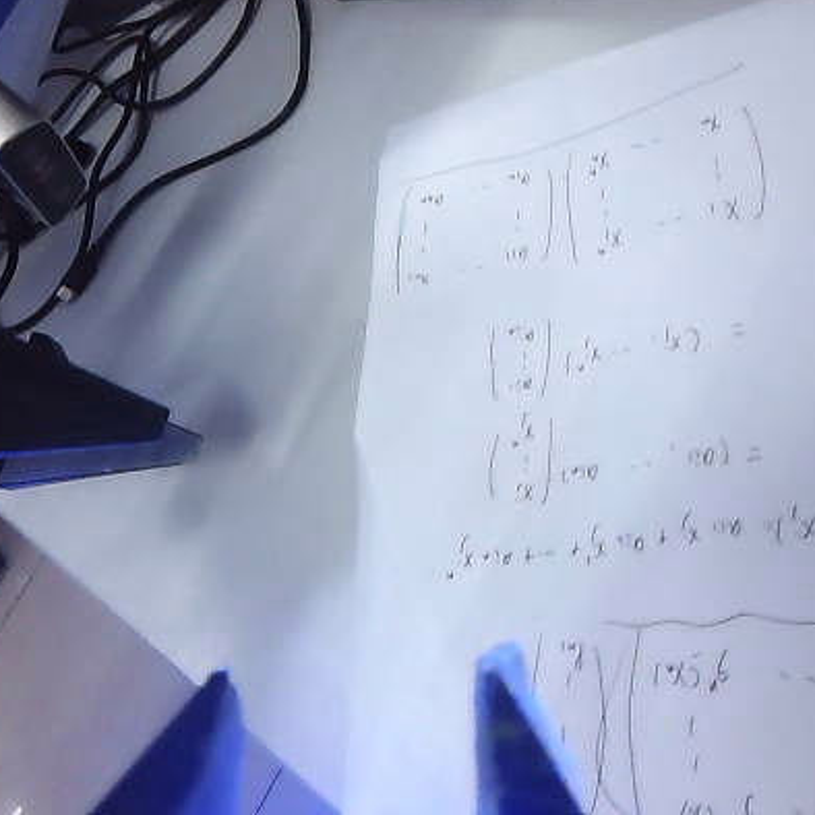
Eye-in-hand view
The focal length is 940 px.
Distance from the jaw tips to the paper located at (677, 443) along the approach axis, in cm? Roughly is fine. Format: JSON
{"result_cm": 18}

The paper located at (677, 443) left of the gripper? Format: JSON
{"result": false}

